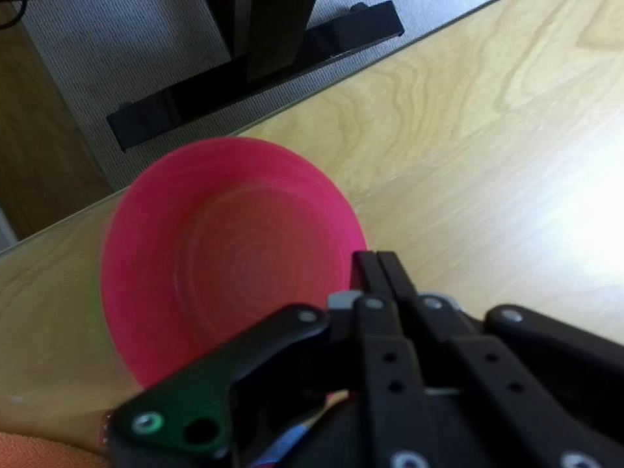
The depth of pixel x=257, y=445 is 105 millimetres.
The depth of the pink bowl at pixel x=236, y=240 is 195 millimetres.
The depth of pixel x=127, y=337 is 175 millimetres.
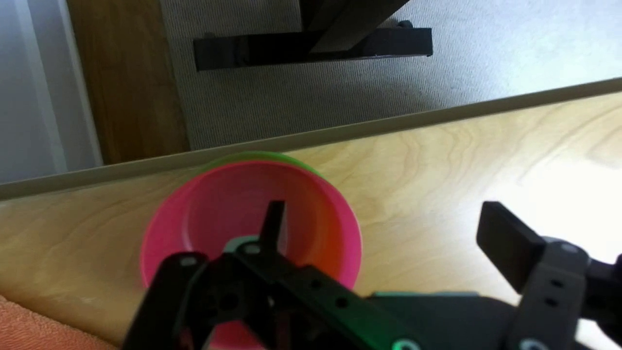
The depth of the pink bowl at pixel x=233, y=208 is 232 millimetres.
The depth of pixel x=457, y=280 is 293 millimetres.
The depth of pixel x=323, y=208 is 222 millimetres.
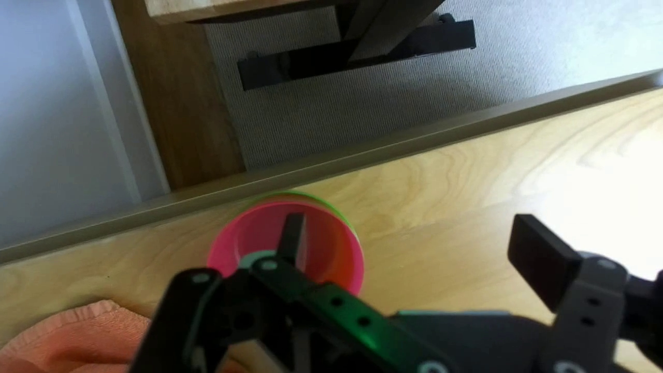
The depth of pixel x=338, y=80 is 1069 millimetres.
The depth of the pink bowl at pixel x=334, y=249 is 319 millimetres.
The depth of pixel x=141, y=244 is 342 millimetres.
